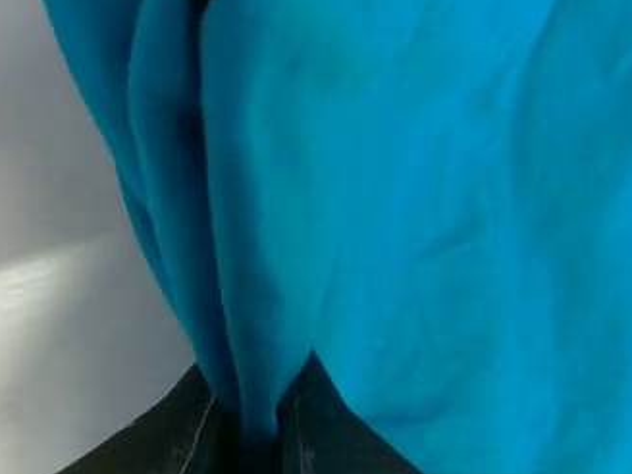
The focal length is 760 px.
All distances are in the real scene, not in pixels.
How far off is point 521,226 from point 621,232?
0.04m

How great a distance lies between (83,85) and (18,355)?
69 millimetres

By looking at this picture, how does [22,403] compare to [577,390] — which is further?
[577,390]

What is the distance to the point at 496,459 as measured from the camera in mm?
255

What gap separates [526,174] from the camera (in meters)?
0.22

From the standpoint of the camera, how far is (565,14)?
0.684ft

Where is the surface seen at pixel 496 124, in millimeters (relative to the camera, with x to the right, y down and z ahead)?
(50, -31, 211)

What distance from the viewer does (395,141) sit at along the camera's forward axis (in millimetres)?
190

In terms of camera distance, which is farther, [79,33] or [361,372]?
[361,372]

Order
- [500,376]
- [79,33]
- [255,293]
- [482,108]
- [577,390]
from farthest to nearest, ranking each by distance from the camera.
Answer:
[577,390]
[500,376]
[482,108]
[79,33]
[255,293]

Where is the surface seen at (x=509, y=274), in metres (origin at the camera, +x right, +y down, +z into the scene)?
(0.059, 0.012, 0.232)

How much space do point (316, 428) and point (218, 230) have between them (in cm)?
4.3

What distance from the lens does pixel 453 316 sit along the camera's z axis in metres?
0.23

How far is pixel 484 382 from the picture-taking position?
9.48 inches

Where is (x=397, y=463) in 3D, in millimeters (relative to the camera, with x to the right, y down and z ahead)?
(9, 26, 85)

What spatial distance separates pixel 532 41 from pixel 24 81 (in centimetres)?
13.1

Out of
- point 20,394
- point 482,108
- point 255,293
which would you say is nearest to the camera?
point 255,293

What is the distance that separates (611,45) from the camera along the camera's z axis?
0.22 metres

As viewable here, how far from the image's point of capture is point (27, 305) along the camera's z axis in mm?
170

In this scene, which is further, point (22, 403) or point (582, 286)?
point (582, 286)

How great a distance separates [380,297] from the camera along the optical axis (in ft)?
0.70

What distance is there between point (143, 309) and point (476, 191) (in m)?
0.10
